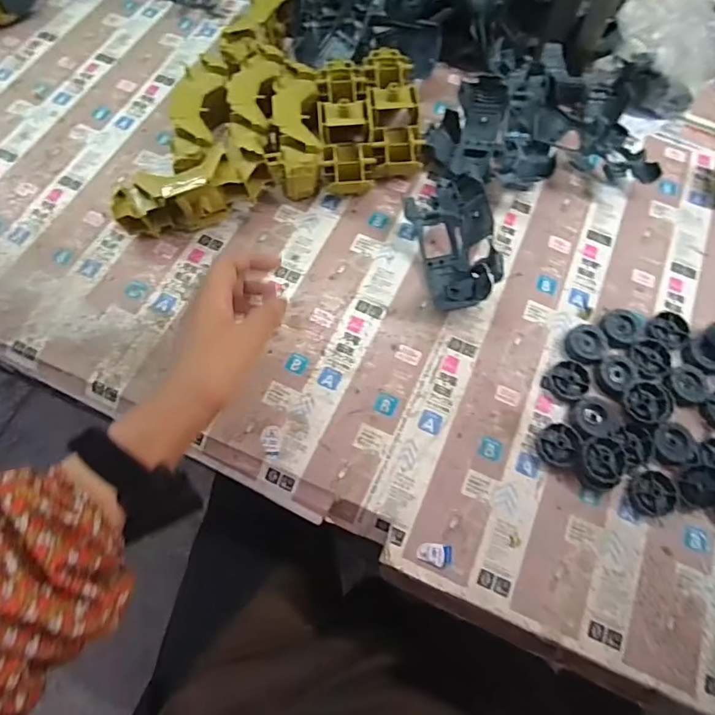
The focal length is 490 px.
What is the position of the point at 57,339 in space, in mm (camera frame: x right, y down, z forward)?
(-300, -18, 489)

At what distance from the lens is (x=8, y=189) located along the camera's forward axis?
1.844 feet

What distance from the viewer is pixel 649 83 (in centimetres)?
56.2

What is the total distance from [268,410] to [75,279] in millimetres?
257

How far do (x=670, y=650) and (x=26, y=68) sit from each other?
951mm

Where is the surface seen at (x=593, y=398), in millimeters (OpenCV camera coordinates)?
(220, 38, 456)

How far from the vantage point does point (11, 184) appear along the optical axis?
565 millimetres

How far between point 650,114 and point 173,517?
688 mm

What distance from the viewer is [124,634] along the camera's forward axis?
40.76 inches

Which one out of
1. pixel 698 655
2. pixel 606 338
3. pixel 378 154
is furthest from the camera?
pixel 378 154

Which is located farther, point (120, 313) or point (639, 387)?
point (120, 313)

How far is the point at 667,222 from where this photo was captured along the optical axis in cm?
55.0

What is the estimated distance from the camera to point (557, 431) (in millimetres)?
450

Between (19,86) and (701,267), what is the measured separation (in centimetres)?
84.8

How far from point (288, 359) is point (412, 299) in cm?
14.1

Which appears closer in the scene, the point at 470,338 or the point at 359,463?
the point at 359,463

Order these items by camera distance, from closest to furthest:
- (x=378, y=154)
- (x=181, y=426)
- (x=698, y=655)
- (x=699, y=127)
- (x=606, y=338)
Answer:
1. (x=181, y=426)
2. (x=698, y=655)
3. (x=606, y=338)
4. (x=378, y=154)
5. (x=699, y=127)

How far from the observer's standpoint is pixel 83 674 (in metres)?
0.99

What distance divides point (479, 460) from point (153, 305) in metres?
0.36

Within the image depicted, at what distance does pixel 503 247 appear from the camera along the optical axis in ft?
1.73

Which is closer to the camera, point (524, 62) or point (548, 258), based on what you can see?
point (548, 258)

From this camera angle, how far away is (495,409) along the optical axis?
0.46m

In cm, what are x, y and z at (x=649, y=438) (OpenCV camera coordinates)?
(26.8, 7.4, 44.9)
